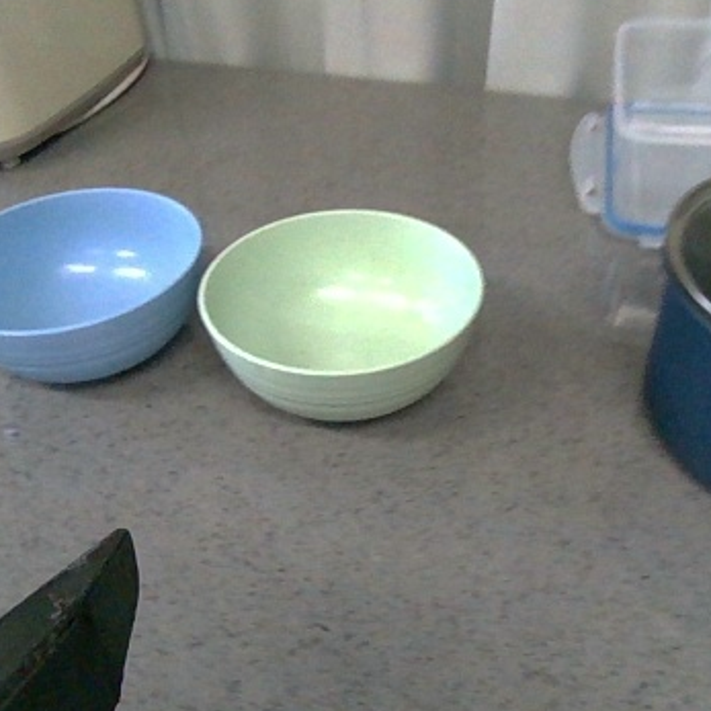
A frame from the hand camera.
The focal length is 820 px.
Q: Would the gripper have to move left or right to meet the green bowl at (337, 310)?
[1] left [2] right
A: 1
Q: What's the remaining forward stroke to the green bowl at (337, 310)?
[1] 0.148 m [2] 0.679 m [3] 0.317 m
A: 3
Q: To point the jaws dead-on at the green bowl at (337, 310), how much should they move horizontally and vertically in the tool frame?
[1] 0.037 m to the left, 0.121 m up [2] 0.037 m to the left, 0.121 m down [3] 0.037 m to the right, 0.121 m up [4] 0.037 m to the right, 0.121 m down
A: 2
